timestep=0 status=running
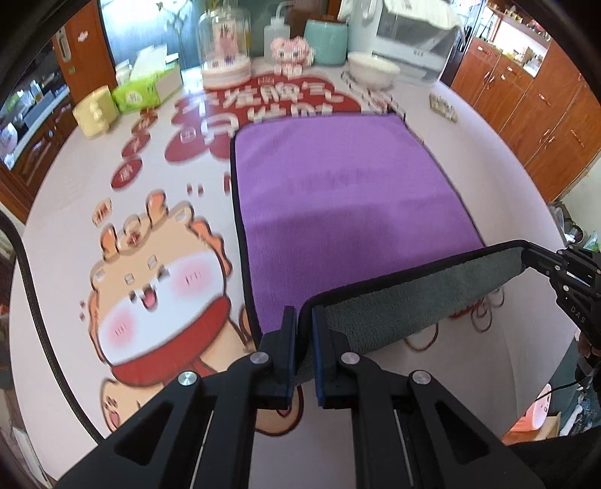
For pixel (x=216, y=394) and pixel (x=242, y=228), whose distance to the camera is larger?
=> Farther: pixel (x=242, y=228)
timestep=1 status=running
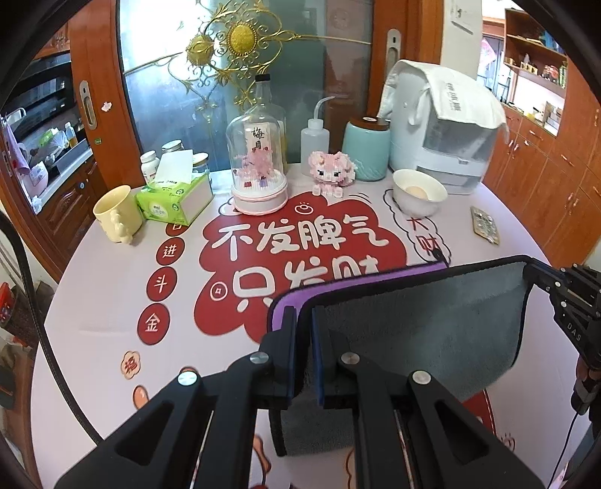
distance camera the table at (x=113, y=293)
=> It's roughly 289 millimeters from the lens.
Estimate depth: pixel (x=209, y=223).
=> Around 398 millimeters.
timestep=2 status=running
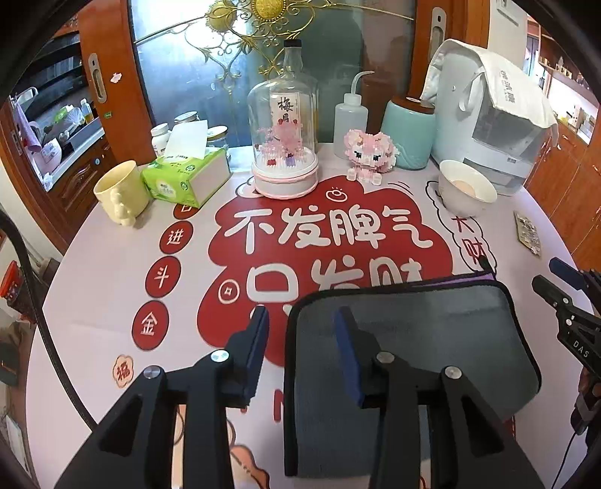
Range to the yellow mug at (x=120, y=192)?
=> The depth is 275 millimeters.
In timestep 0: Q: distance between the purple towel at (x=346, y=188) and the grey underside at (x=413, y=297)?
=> Approximately 153 millimeters.
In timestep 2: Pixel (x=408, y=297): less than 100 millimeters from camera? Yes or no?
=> no
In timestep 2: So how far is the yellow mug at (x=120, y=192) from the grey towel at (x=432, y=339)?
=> About 465 millimeters, straight-line.
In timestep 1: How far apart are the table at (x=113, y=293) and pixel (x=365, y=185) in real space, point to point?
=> 544 millimeters
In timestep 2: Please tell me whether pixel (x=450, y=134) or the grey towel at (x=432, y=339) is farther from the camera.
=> Pixel (x=450, y=134), it's more distant.
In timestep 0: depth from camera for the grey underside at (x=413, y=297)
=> Maybe 131 millimeters.
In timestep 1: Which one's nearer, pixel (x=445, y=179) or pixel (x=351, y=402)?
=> Going with pixel (x=351, y=402).
